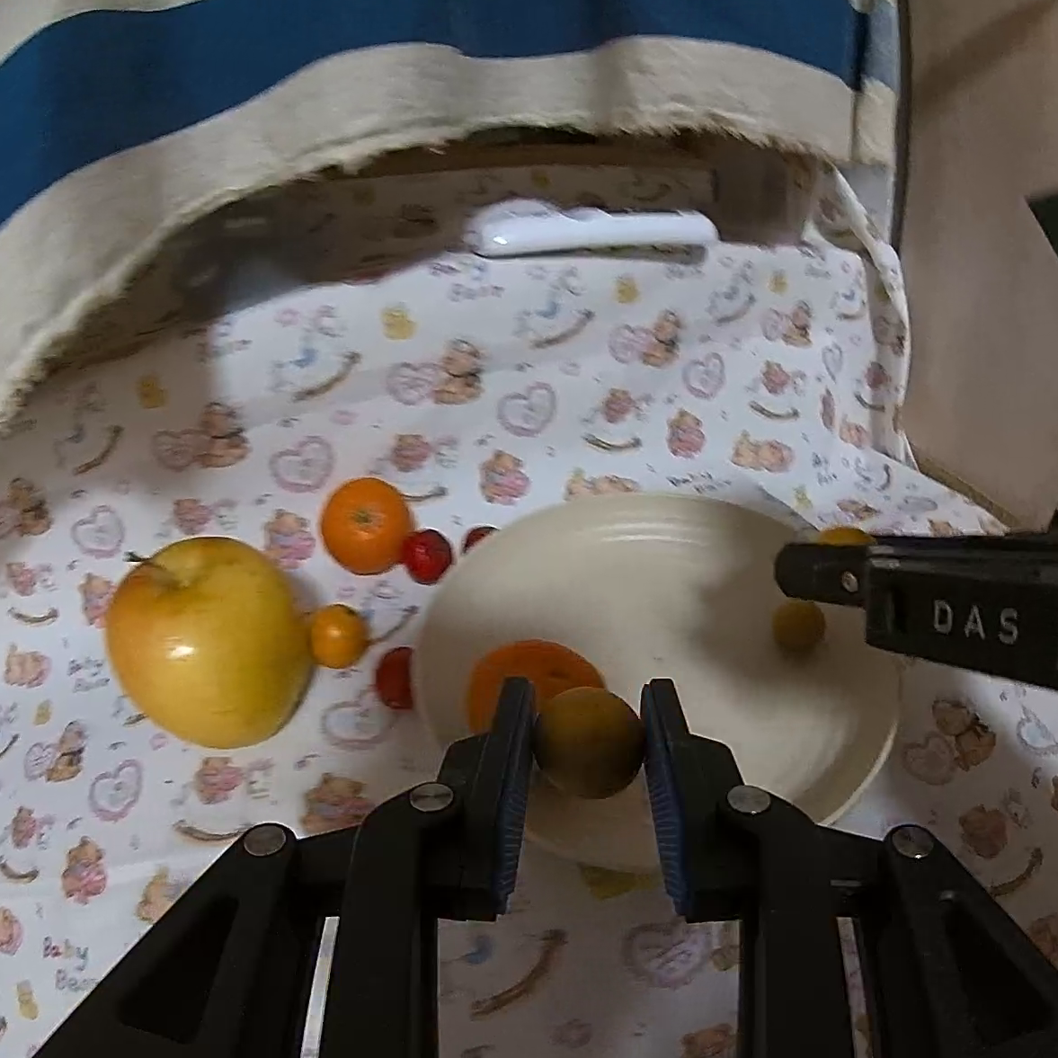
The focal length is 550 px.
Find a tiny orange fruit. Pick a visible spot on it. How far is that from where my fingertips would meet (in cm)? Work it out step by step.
Where the fingertips would meet: pixel (580, 695), depth ≈ 13.1 cm
Tiny orange fruit: pixel (367, 520), depth ≈ 26.1 cm
Forward = object depth - fingertip depth = 26.1 - 13.1 = 13.0 cm
Right of the fingertips ≈ -10.7 cm
Down from the fingertips ≈ -5.0 cm
Distance = √(forward² + right² + down²) = √(13.0² + (-10.7)² + (-5.0)²) = 17.6 cm
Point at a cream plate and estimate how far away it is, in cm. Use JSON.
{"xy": [656, 585], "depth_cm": 26.3}
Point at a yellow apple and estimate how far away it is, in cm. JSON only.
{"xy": [207, 638], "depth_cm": 16.2}
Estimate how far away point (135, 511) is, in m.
0.226
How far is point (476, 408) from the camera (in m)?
0.300
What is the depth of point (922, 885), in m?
0.052
